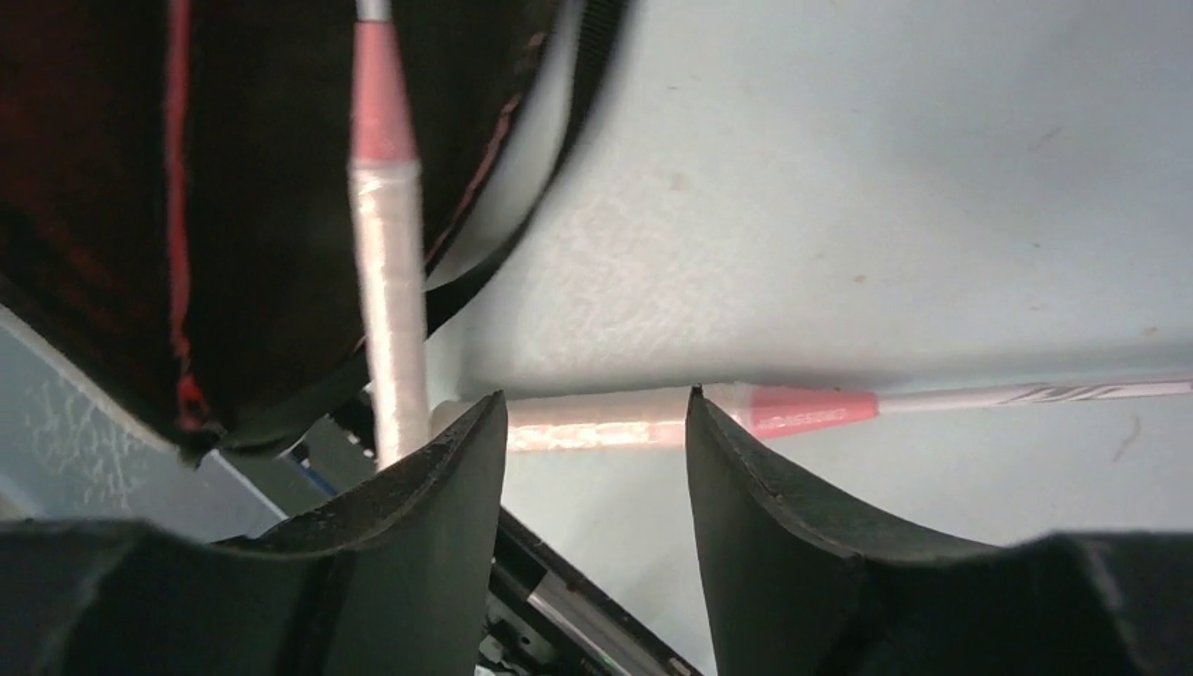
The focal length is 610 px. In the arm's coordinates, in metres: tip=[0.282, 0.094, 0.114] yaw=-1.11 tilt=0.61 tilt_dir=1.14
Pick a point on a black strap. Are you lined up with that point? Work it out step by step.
Black strap: pixel (594, 48)
Spot straight below the gripper: (707, 275)
Error right in the image ≈ -0.049 m
Error up in the image ≈ 0.082 m
Image right, in the arm's axes = (cos(yaw), sin(yaw)) = (cos(-1.11), sin(-1.11)) = (0.445, -0.896)
Image up, in the arm's axes = (-sin(yaw), cos(yaw)) = (0.896, 0.445)
Move = error right × image right + error up × image up = -0.049 × (0.445, -0.896) + 0.082 × (0.896, 0.445) = (0.052, 0.080) m
New position = tip + move = (0.282, 0.094) + (0.052, 0.080) = (0.334, 0.174) m
Distance to move = √(0.052² + 0.080²) = 0.095 m
Lined up (within 0.02 m)? 0.095 ≥ 0.02, so no
